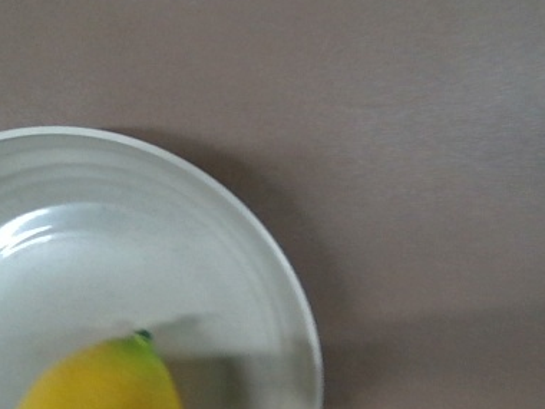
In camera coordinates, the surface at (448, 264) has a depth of 9.1 inches.
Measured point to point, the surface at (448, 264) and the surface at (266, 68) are 4.3 inches apart.
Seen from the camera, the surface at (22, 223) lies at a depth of 9.0 inches.
